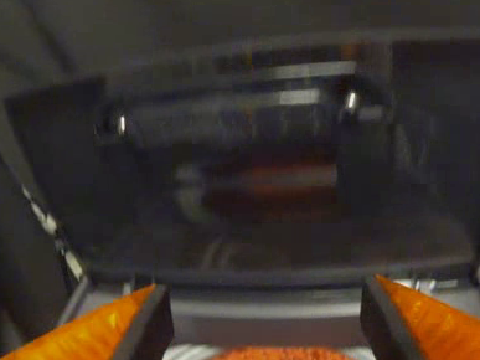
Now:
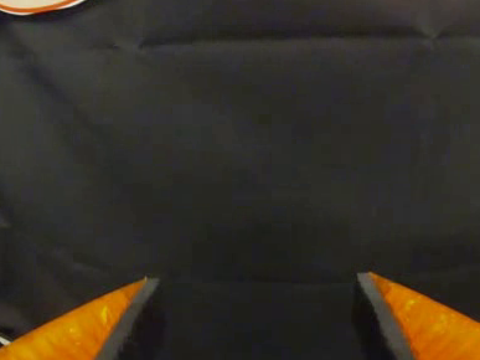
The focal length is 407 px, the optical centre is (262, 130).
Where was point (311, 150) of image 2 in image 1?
[366, 22]
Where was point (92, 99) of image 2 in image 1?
out of view
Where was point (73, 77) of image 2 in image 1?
out of view
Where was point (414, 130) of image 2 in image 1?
[444, 4]
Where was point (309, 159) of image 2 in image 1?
[365, 29]
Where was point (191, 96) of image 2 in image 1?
out of view
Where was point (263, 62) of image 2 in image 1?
out of view
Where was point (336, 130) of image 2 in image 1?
[383, 5]
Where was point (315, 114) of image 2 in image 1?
out of view
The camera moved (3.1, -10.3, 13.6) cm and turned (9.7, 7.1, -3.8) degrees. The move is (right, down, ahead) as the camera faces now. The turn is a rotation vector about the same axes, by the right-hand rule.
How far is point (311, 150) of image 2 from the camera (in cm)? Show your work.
In image 1: (366, 22)
Lens distortion: too large to triangulate
Depth by eye ≈ 47.4 cm
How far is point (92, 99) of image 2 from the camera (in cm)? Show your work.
In image 1: out of view, so can't triangulate
Depth by eye ≈ 47.6 cm
